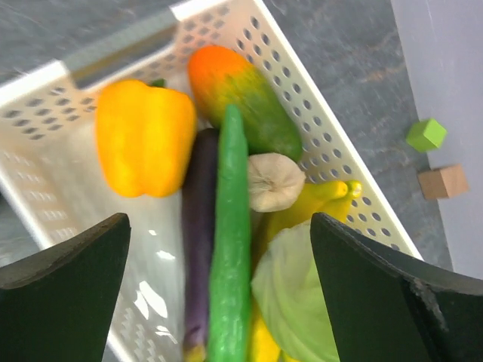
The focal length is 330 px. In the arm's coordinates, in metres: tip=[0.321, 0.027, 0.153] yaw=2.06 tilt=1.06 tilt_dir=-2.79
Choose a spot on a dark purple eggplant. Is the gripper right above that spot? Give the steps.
Dark purple eggplant: pixel (199, 186)
Where the gripper would land: (188, 224)
Offset right in the picture: about 0.007 m
Offset up in the picture: about 0.028 m
Picture right, in the arm's axes = (cos(yaw), sin(yaw)) = (cos(2.06), sin(2.06)) = (-0.470, 0.883)
Picture up, in the arm's axes = (-sin(yaw), cos(yaw)) = (-0.883, -0.470)
Move = offset right * picture right + offset up * picture up = 0.007 * (-0.470, 0.883) + 0.028 * (-0.883, -0.470) = (-0.028, -0.007) m
Target = tip + move = (0.321, 0.027) + (-0.028, -0.007) = (0.293, 0.020) m
Distance to move = sqrt((-0.028)^2 + (-0.007)^2) = 0.029 m
Lined up (within 0.02 m)? 0.029 >= 0.02, so no
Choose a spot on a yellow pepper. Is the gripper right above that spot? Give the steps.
Yellow pepper: pixel (146, 115)
Where the gripper would land: (188, 224)
Offset right in the picture: about -0.034 m
Offset up in the picture: about 0.072 m
Picture right, in the arm's axes = (cos(yaw), sin(yaw)) = (cos(2.06), sin(2.06)) = (-0.470, 0.883)
Picture up, in the arm's axes = (-sin(yaw), cos(yaw)) = (-0.883, -0.470)
Move = offset right * picture right + offset up * picture up = -0.034 * (-0.470, 0.883) + 0.072 * (-0.883, -0.470) = (-0.048, -0.064) m
Target = tip + move = (0.321, 0.027) + (-0.048, -0.064) = (0.273, -0.037) m
Distance to move = sqrt((-0.048)^2 + (-0.064)^2) = 0.080 m
Lined up (within 0.02 m)? 0.080 >= 0.02, so no
